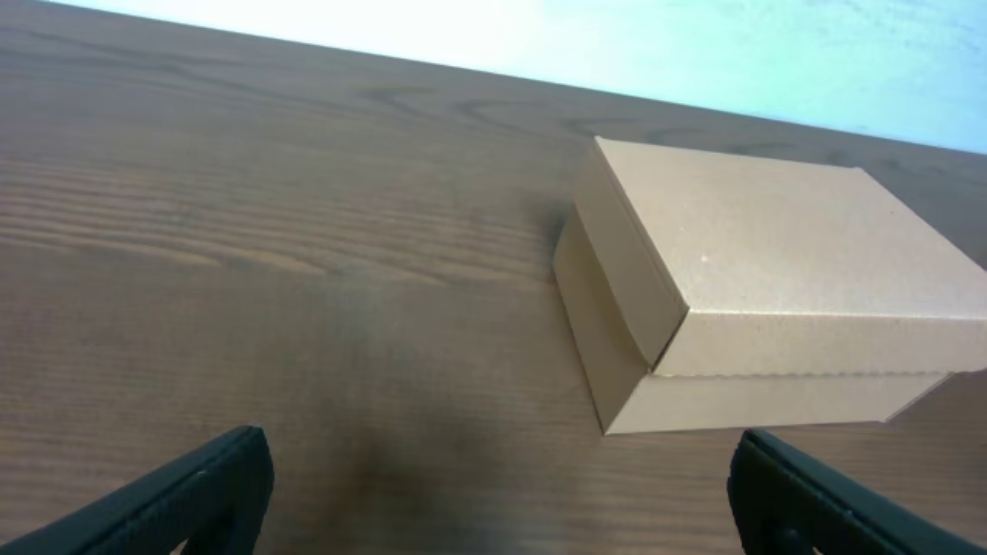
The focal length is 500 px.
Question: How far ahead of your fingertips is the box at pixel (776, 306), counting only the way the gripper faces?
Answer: About 0.108 metres.

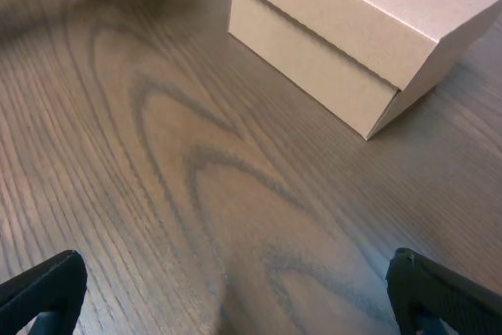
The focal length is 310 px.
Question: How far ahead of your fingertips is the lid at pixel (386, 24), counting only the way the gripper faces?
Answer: About 0.152 metres.

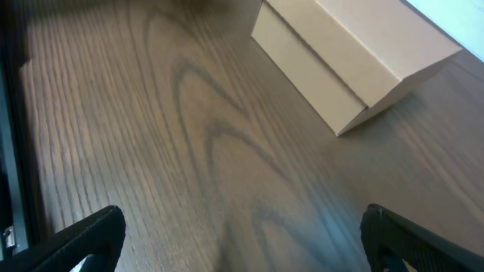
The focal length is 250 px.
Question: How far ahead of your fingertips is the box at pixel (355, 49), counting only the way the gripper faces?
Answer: About 0.172 metres.

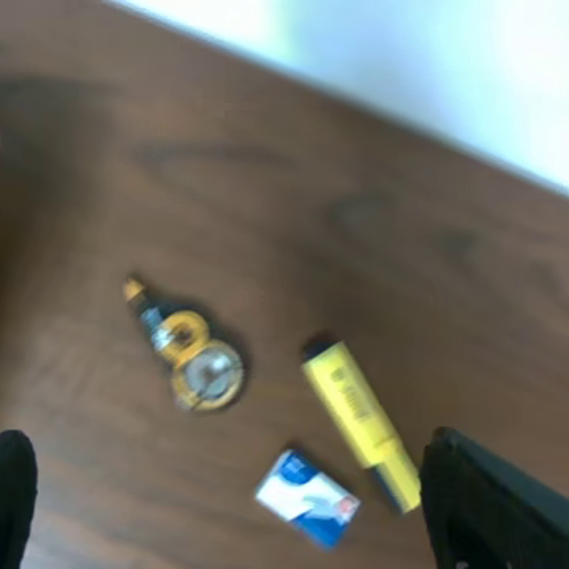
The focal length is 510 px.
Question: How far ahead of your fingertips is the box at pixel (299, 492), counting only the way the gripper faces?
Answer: About 0.149 metres.

